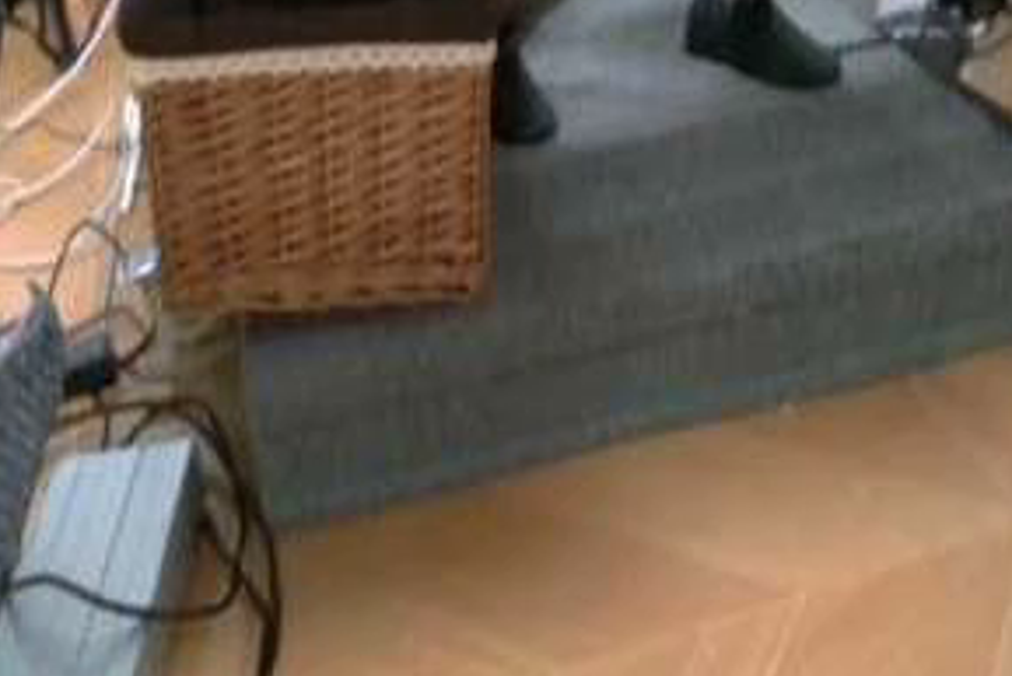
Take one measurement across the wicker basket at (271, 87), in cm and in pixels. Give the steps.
True span ~ 29.1 cm
Opposite edges: (138, 95), (487, 75)
Apparent span = sqrt((487 - 138)**2 + (95 - 75)**2) = 350 px
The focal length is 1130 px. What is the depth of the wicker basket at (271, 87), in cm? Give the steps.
Distance = focal length * true span / apparent span = 1130 * 29.1 / 350 = 94.0 cm
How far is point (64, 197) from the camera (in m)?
1.64
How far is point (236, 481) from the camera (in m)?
1.07
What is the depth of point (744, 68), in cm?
131.8
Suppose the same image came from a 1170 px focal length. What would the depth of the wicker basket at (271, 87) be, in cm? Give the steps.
Distance = focal length * true span / apparent span = 1170 * 29.1 / 350 = 97.3 cm
